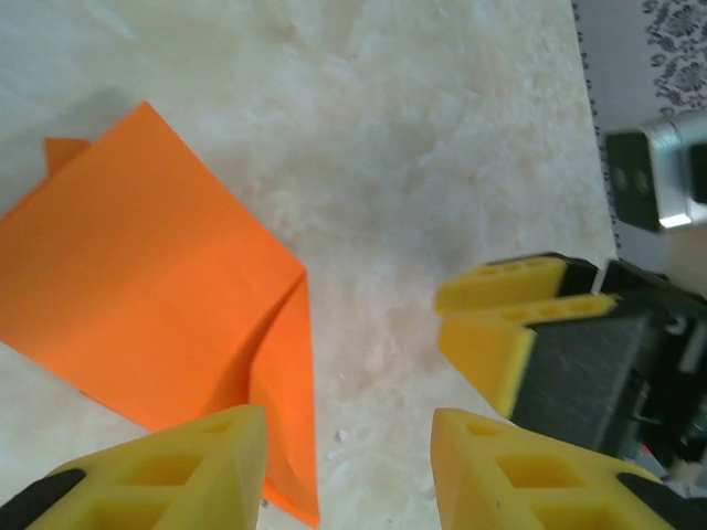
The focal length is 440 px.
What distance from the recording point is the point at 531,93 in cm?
39.2

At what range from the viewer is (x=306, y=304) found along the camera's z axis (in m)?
0.22

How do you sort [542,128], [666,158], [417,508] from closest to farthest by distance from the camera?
[666,158] < [417,508] < [542,128]

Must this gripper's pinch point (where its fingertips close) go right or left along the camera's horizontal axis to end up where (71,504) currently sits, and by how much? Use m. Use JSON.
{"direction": "left", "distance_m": 0.037}

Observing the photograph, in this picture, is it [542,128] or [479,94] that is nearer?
[479,94]

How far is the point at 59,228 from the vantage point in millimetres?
151

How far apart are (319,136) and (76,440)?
7.03 inches

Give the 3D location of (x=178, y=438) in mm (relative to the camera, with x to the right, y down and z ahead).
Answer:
(-29, 29, 75)

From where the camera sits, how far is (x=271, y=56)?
220mm

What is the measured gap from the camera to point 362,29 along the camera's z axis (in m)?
0.26

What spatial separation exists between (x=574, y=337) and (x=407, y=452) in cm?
16.5

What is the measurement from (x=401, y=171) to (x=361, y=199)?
41mm

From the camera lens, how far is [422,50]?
29.6 cm

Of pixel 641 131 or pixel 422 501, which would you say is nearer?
pixel 641 131

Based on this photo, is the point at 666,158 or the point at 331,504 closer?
the point at 666,158

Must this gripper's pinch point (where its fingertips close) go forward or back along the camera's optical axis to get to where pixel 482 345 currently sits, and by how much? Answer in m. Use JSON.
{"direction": "forward", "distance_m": 0.055}

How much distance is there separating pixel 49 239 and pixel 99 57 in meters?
0.08

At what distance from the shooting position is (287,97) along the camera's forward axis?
225mm

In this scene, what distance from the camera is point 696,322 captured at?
5.26 inches

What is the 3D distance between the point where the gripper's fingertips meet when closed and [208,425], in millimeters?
30

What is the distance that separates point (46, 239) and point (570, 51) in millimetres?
502

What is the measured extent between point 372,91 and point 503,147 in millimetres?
145

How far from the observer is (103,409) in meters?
0.17

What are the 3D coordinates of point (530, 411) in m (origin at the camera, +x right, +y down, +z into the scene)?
(0.062, 0.048, 0.146)

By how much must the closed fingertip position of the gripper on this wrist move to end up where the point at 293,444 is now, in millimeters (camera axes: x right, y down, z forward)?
(-26, 50, 113)

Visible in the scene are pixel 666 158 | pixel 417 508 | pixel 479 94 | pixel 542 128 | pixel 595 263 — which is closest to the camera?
pixel 666 158

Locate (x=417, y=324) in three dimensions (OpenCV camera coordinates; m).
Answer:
(0.046, 0.036, 0.281)
